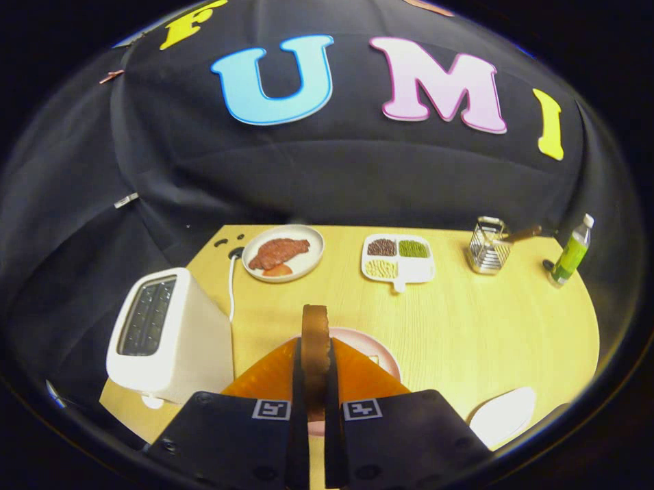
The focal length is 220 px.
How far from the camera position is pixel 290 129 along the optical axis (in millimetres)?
492

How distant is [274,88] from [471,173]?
56.0 centimetres

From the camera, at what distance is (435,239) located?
52.5 cm

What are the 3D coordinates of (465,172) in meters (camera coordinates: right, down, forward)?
(0.363, -0.223, 0.480)

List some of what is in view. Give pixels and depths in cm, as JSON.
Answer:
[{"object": "wooden table", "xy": [490, 327], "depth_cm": 29.8}, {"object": "pink plate", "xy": [377, 351], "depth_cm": 29.8}]

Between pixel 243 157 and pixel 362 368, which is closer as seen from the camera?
pixel 362 368

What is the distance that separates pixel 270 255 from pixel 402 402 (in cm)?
47.8

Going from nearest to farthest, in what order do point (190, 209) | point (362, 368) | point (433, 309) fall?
point (362, 368) → point (433, 309) → point (190, 209)

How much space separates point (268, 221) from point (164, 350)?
1.968 ft

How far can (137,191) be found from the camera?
627 mm

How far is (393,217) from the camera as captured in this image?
0.618m

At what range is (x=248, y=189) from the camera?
25.36 inches

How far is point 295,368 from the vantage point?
0.325ft

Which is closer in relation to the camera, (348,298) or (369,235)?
(348,298)

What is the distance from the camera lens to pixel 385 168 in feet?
1.720

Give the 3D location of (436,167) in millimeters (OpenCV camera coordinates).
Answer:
(279, -229, 493)

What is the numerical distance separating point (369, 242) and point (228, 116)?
0.547m

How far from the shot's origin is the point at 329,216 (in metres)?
0.657
